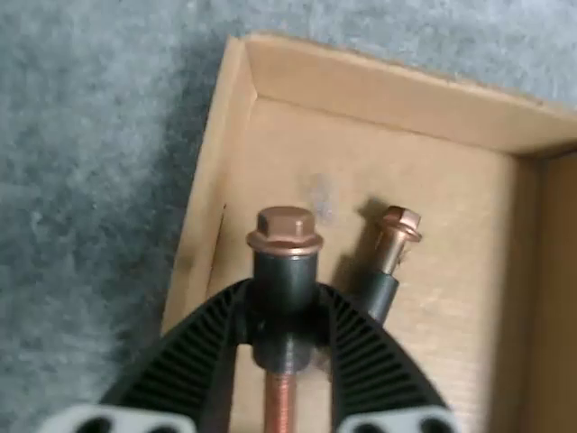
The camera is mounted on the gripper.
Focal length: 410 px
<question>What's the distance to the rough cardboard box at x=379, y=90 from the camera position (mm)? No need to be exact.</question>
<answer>around 171 millimeters</answer>
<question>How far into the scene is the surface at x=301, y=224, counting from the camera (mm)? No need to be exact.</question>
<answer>around 109 millimeters</answer>
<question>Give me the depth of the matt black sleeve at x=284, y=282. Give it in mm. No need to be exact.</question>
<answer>around 110 millimeters</answer>
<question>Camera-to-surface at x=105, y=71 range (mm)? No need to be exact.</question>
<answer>around 180 millimeters</answer>
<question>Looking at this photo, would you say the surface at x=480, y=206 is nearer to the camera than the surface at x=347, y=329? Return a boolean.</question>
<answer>false</answer>
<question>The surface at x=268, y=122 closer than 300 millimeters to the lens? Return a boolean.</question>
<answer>true</answer>
